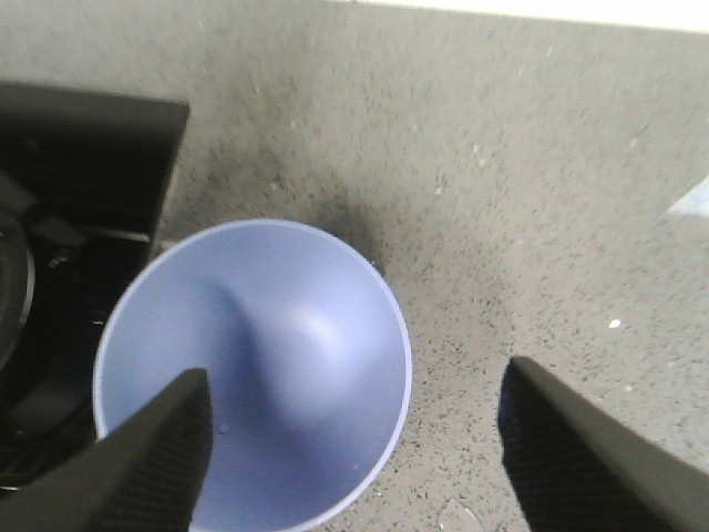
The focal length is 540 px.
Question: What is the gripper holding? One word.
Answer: Nothing

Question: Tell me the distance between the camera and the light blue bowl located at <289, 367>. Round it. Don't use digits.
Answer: thirty-two centimetres

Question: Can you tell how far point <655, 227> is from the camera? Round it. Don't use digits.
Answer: thirty-five centimetres

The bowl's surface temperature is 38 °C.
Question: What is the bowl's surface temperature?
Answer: The bowl's surface temperature is 38 °C.

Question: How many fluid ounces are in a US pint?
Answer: There are 16 fluid ounces in a US pint.

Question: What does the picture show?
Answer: A light blue bowl sits on a speckled grey surface beside a black object, with dark gripper fingers at the bottom of the view.

